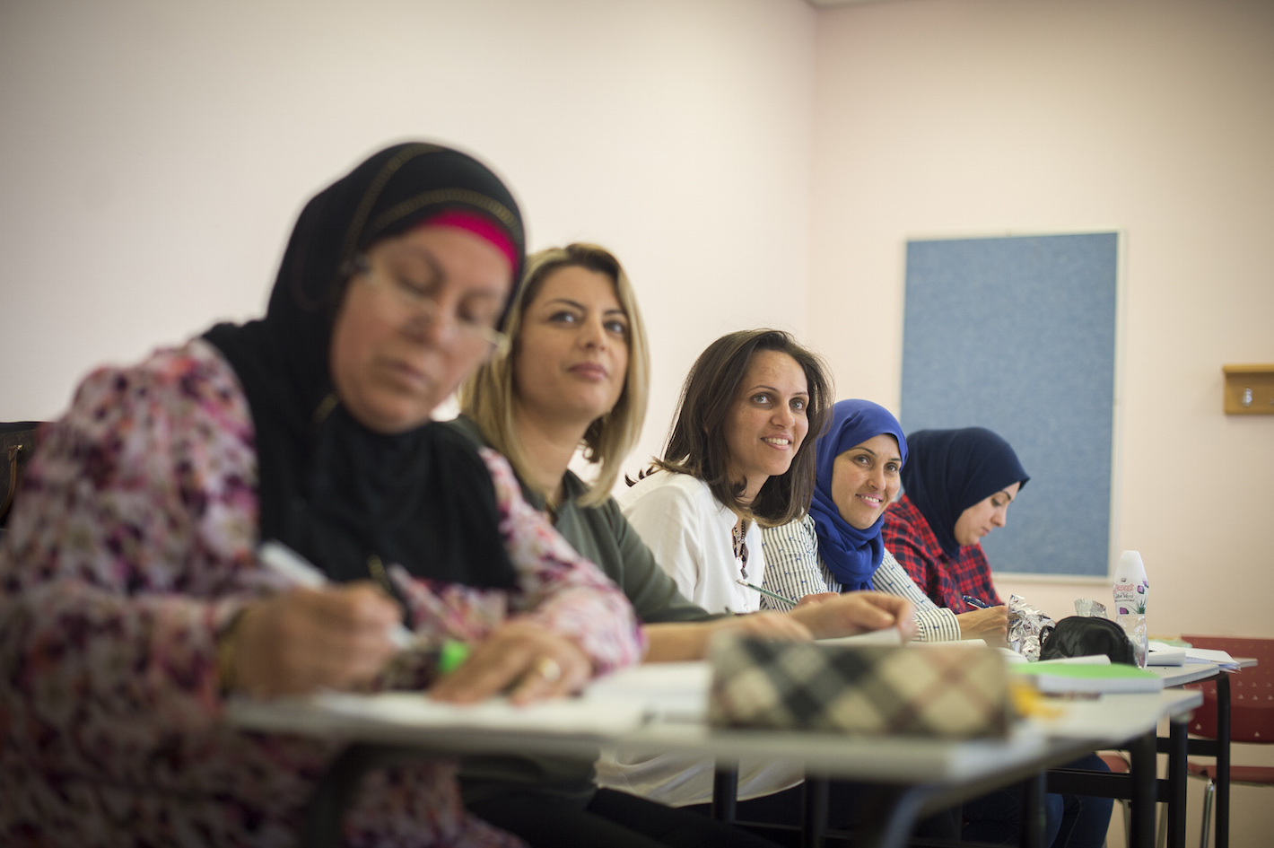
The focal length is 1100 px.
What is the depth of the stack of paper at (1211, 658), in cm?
271.9
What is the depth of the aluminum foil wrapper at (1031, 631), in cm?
246.1
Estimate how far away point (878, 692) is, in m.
0.79
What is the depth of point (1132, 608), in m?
2.40
